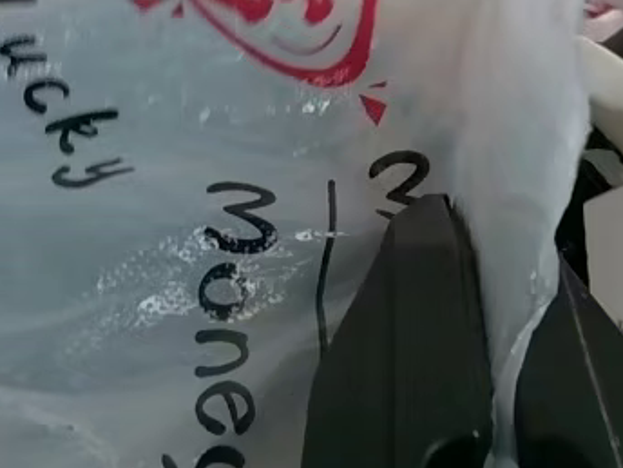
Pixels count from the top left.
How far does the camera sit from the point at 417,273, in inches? 2.9 in
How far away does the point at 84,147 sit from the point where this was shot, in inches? 4.3 in
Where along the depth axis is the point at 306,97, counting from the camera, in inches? 4.4 in
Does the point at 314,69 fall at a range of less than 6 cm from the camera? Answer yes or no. No
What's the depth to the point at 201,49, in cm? 11.2 cm
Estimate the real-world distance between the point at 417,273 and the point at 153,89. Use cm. 5.7 cm
